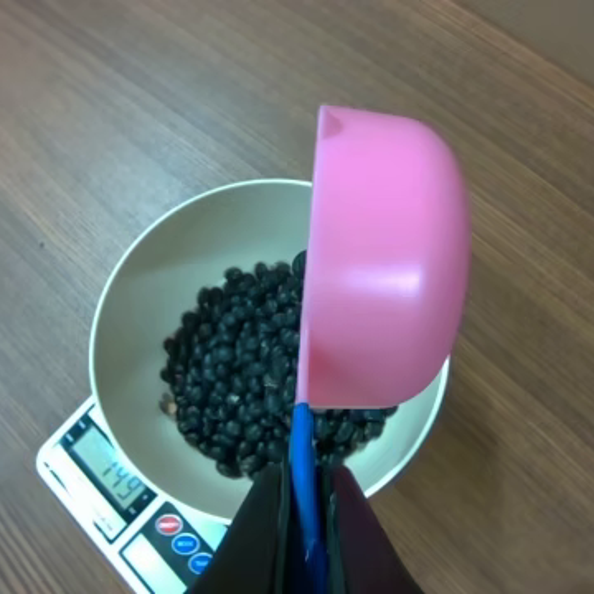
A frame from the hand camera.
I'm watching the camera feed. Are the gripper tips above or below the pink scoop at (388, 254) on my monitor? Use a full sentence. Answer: In the photo, the gripper tips are below the pink scoop at (388, 254).
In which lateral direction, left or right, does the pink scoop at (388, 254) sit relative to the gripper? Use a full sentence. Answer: Relative to the end effector, the pink scoop at (388, 254) falls on the right.
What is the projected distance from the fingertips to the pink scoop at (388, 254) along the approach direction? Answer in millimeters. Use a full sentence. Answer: The approach depth from the fingertips to the pink scoop at (388, 254) is about 15 millimeters.
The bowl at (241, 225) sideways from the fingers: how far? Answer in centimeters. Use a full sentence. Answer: The left/right gap between the gripper fingers and the bowl at (241, 225) measures 4 centimeters left.
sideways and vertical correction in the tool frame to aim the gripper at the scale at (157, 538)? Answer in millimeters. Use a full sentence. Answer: In the gripper frame, pointing the fingers straight at the scale at (157, 538) calls for a shift of 85 millimeters left and 177 millimeters down.
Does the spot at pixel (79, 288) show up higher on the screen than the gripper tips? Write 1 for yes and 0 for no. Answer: 1.
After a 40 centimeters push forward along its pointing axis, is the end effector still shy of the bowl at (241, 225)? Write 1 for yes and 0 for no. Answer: 0
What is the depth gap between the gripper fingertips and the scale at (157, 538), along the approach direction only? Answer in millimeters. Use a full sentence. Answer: In the pointing direction, the distance still to close between the jaws and the scale at (157, 538) is 143 millimeters.
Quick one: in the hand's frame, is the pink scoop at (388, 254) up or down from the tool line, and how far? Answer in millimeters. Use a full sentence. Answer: The TCP, moving up or down in the gripper's frame to center on the pink scoop at (388, 254), needs to go 39 millimeters up.
